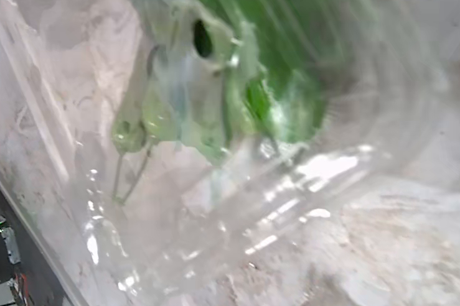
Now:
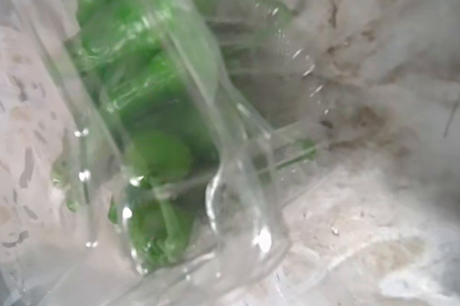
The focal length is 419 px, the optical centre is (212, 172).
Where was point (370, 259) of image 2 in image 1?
out of view
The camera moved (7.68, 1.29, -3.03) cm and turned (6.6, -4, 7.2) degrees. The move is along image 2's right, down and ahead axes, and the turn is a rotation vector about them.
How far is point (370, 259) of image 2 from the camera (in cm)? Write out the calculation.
Same point in image 1: out of view, so can't triangulate
Depth by eye ≈ 12.1 cm
